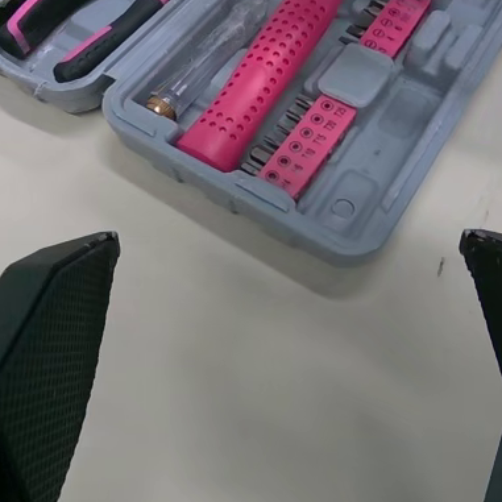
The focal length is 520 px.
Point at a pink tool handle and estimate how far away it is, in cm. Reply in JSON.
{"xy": [219, 139], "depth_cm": 18.4}
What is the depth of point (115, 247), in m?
0.104
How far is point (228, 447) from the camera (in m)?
0.153
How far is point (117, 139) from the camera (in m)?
0.210
